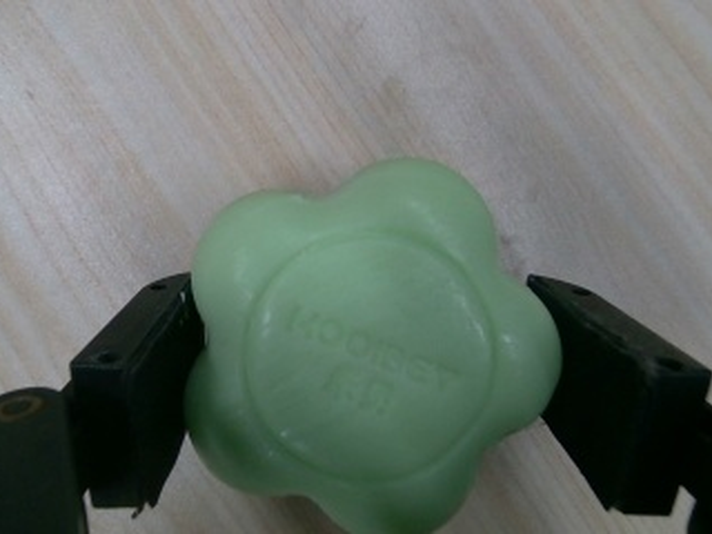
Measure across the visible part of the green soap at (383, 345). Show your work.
True size ≈ 4.9 cm
Opposite edges: (208, 345), (557, 345)
Size in the image = 557 - 208 = 349 px
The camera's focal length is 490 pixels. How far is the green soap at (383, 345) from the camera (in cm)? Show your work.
Distance from the camera = focal length * true size / size in the image = 490 * 4.9 / 349 = 6.9 cm
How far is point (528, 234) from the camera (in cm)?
10.9
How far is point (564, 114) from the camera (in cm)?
10.8
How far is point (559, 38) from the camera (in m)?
0.107
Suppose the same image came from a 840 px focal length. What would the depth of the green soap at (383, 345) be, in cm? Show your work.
Distance from the camera = focal length * true size / size in the image = 840 * 4.9 / 349 = 11.8 cm
